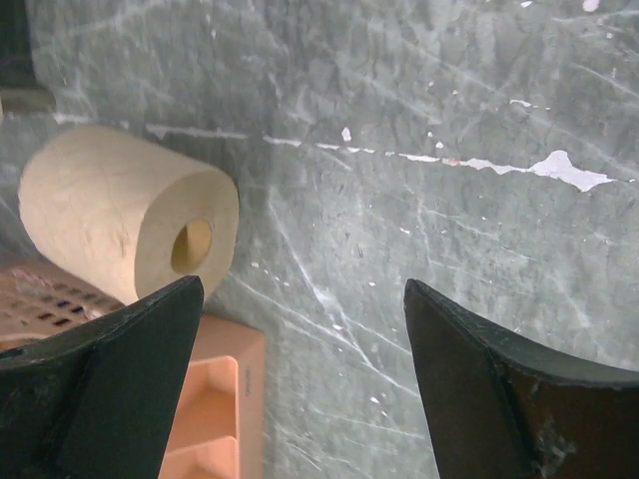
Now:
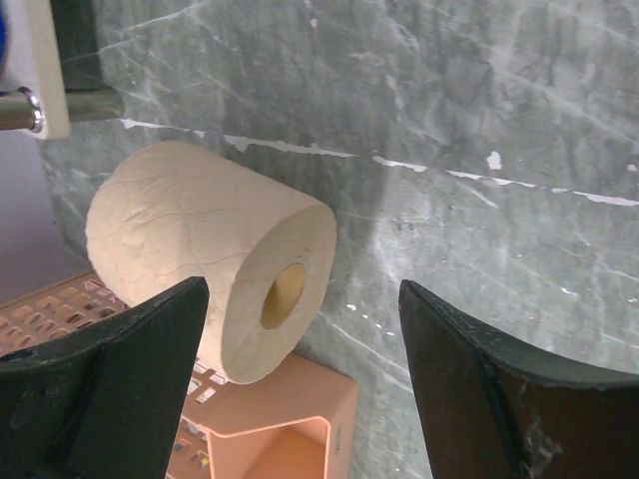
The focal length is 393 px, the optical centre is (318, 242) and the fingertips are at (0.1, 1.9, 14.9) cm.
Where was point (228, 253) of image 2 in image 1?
[139, 199]
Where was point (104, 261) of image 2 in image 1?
[35, 220]
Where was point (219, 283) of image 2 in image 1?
[131, 222]
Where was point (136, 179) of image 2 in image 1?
[63, 150]
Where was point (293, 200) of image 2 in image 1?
[195, 165]
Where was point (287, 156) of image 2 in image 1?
[197, 140]
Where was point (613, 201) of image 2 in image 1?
[422, 159]
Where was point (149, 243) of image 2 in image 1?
[74, 198]
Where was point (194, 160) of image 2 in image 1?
[115, 137]
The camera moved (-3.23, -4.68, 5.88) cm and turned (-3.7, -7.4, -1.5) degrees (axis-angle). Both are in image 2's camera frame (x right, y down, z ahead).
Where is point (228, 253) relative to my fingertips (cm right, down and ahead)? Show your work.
Match in image 1: (139, 199)
Lens distortion: small
With the camera's turn undone = (139, 199) rotated by (3.7, 7.4, 1.5) degrees = (197, 172)
Shift in y = 172 - 253 = -81 px
Pixels from centre = 172 - 242 = -70 px
Depth = (focal length * move down - pixels from centre * move ahead) / shift = (393 * (-4.68) - (-70) * 5.88) / (-81) = (-1839.24 - (-411.6)) / (-81) = -1427.64 / (-81) = 17.6 cm
Right of the camera = (x - centre x) * depth / focal length = (228 - 318) * 17.6 / 393 = -4.0 cm
Down from the camera = (y - centre y) * depth / focal length = (253 - 242) * 17.6 / 393 = 0.5 cm
From the fingertips = (right, down, depth) - fingertips = (-4.0, 0.5, 17.6) - (0.1, 1.9, 14.9) = (-4.1, -1.4, 2.7) cm
Between the fingers? no
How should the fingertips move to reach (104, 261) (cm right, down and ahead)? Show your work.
Match in image 1: (35, 220)
Lens distortion: small
With the camera's turn undone = (35, 220) rotated by (3.7, 7.4, 1.5) degrees = (105, 191)
Shift in y = 191 - 261 = -70 px
Pixels from centre = 191 - 242 = -51 px
Depth = (focal length * move down - pixels from centre * move ahead) / shift = (393 * (-4.68) - (-51) * 5.88) / (-70) = (-1839.24 - (-299.88)) / (-70) = -1539.36 / (-70) = 22.0 cm
Right of the camera = (x - centre x) * depth / focal length = (104 - 318) * 22.0 / 393 = -12.0 cm
Down from the camera = (y - centre y) * depth / focal length = (261 - 242) * 22.0 / 393 = 1.1 cm
From the fingertips = (right, down, depth) - fingertips = (-12.0, 1.1, 22.0) - (0.1, 1.9, 14.9) = (-12.1, -0.8, 7.1) cm
Between the fingers? no
